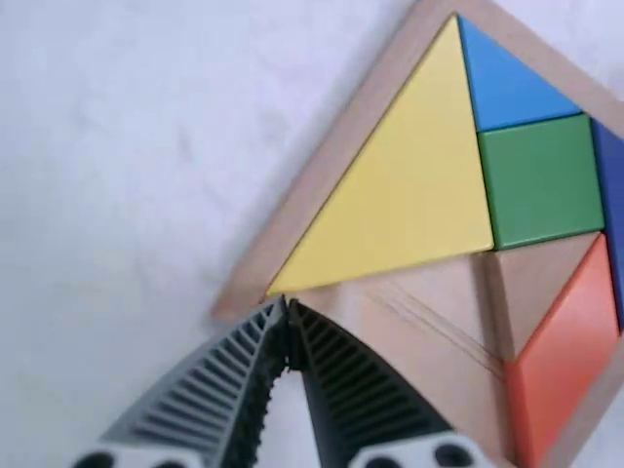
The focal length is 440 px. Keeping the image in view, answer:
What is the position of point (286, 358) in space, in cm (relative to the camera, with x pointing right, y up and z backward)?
(-0.7, -3.3, -11.7)

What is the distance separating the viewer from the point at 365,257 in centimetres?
12.9

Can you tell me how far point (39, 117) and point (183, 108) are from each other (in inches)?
1.52

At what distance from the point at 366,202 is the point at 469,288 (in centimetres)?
4.2

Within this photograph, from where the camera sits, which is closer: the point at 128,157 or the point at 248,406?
the point at 248,406

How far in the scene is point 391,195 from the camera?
5.13 inches

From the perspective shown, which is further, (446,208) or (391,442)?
(446,208)

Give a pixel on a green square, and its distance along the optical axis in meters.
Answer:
(541,180), 0.132 meters

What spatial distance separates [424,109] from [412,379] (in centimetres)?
8.2

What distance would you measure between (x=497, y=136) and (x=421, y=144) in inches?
0.89

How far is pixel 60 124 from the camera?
0.398 ft

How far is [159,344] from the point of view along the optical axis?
126 millimetres

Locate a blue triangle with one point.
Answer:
[507,78]

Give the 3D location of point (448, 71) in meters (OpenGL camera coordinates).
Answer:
(0.041, 0.049, -0.132)

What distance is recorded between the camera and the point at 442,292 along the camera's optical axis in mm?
134

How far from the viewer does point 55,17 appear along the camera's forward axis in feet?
0.395

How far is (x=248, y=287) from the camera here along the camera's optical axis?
0.128 m

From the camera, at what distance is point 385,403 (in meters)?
0.088

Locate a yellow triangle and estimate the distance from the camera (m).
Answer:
[409, 195], 0.131 m
